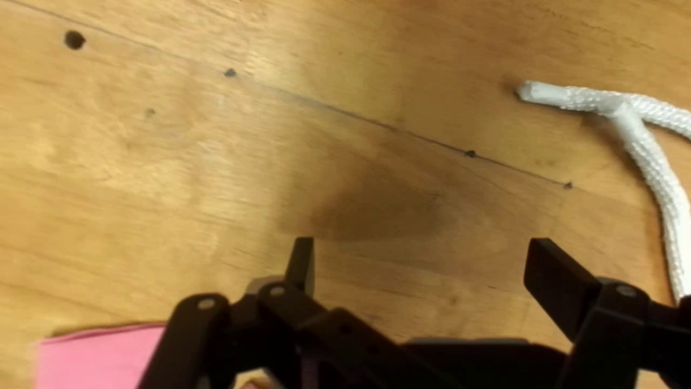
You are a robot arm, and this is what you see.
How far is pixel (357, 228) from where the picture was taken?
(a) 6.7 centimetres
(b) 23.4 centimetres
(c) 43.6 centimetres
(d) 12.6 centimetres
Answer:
(b)
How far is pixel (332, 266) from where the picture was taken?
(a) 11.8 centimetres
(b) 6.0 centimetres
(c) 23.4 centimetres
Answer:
(c)
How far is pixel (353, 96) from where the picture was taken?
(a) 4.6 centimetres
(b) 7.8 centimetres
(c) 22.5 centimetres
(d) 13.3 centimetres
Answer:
(c)
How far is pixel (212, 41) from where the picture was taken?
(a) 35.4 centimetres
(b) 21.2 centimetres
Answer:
(b)
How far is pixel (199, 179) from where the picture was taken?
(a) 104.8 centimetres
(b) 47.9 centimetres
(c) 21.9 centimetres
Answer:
(c)
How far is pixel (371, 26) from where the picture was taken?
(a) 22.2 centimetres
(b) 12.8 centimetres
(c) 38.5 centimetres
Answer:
(a)
